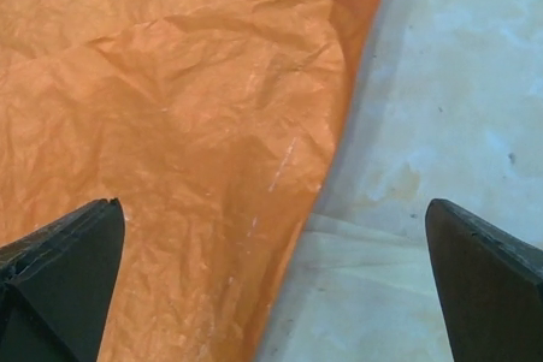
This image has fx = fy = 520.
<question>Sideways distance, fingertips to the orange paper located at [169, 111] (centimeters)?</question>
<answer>Left: 5 centimeters.</answer>
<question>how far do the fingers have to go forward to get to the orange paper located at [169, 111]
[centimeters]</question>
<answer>10 centimeters.</answer>
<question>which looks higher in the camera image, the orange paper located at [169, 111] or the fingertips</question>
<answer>The orange paper located at [169, 111].</answer>
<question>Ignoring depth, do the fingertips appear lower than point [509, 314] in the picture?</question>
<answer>No.</answer>
